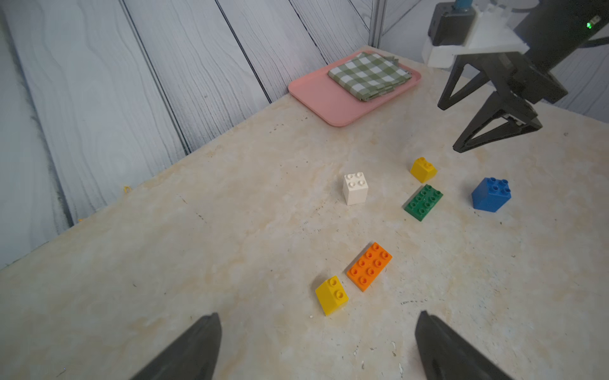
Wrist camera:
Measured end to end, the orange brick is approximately 62 mm.
